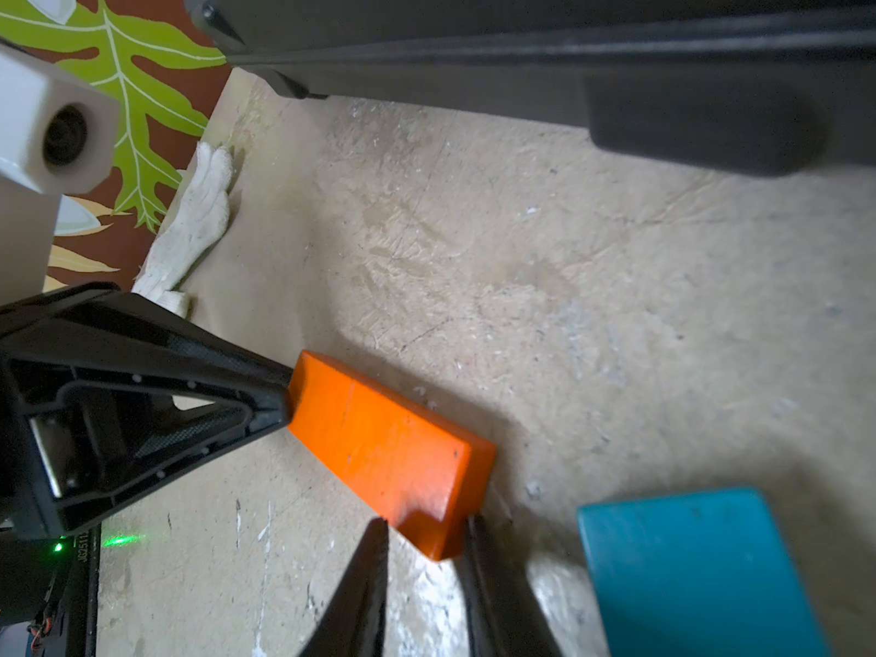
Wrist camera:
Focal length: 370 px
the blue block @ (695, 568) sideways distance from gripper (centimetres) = right 4.5
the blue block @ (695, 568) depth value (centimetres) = 6.1
